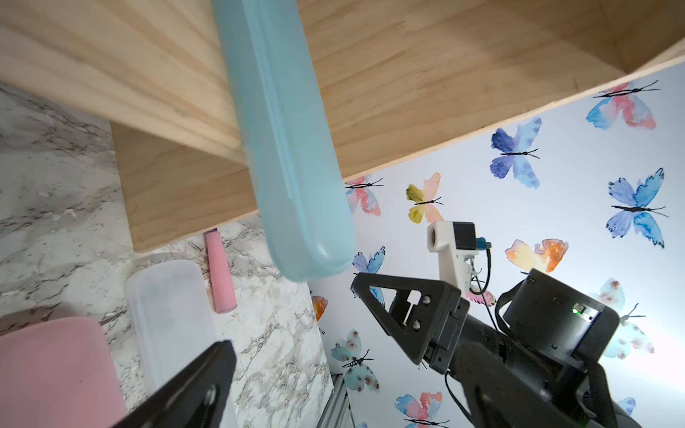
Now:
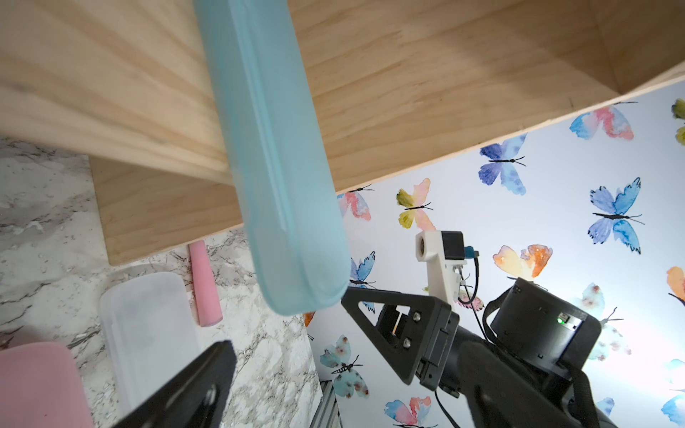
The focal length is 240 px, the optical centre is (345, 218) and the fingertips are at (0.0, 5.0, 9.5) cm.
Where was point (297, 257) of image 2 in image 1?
[303, 226]
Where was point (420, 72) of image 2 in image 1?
[424, 60]
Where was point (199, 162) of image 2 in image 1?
[215, 137]
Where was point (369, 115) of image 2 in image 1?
[374, 103]
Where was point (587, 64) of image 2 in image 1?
[591, 45]
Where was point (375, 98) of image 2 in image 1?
[380, 87]
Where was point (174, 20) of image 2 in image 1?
[193, 12]
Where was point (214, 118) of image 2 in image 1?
[228, 100]
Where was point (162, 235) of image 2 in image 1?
[181, 223]
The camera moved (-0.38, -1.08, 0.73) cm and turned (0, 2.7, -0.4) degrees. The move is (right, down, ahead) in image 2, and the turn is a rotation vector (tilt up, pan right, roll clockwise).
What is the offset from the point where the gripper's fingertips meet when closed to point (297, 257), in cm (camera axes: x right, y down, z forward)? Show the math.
In image 1: (303, 226)
Lens distortion: small
With the camera's turn undone = (303, 226) rotated by (0, -2.7, 0.4) degrees = (291, 226)
Disparity in y = 226 - 257 = -31 px
Pixels from centre = 226 - 218 = 8 px
Depth = (focal length * move down - pixels from centre * move ahead) / disparity = (240 * (-1.08) - 8 * 0.73) / (-31) = (-259.2 - 5.84) / (-31) = -265.04 / (-31) = 8.5 cm
Right of the camera = (x - centre x) * depth / focal length = (297 - 345) * 8.5 / 240 = -1.7 cm
Down from the camera = (y - centre y) * depth / focal length = (257 - 218) * 8.5 / 240 = 1.4 cm
From the fingertips = (right, down, depth) - fingertips = (-1.7, 1.4, 8.5) - (0.0, 5.0, 9.5) = (-1.7, -3.6, -1.0) cm
Would the fingertips close on that exact spot? no
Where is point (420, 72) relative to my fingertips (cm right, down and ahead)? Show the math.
In image 1: (424, 60)
Lens distortion: small
With the camera's turn undone = (424, 60) rotated by (0, -2.7, 0.4) degrees = (413, 63)
Disparity in y = 63 - 72 = -9 px, too small to triangulate
Depth by eye: about 17.8 cm
Right of the camera: about 5.6 cm
Down from the camera: about -10.1 cm
From the fingertips = (right, down, depth) - fingertips = (5.6, -10.1, 17.8) - (0.0, 5.0, 9.5) = (5.6, -15.1, 8.3) cm
Would the fingertips close on that exact spot? no
